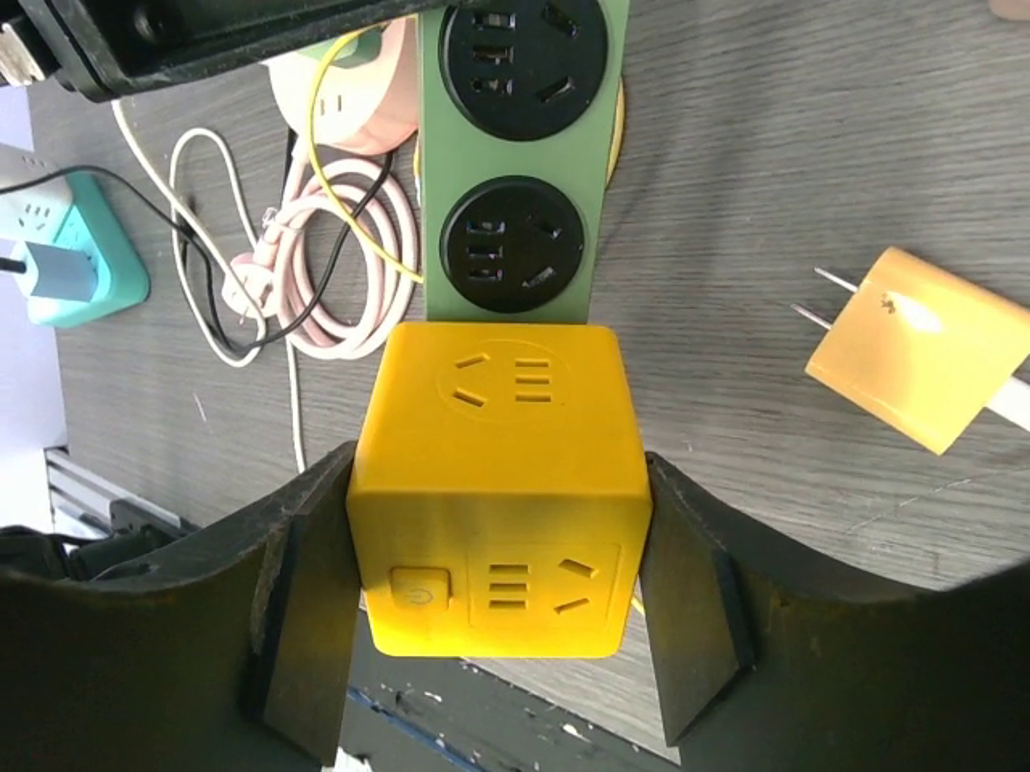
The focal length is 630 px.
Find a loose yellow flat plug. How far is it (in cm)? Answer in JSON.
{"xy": [918, 346], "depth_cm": 16.3}
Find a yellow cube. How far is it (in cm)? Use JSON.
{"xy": [507, 465], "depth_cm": 12.0}
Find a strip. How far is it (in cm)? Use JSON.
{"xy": [433, 145], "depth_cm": 14.9}
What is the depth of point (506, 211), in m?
0.153
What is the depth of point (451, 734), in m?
0.341
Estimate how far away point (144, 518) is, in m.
0.553
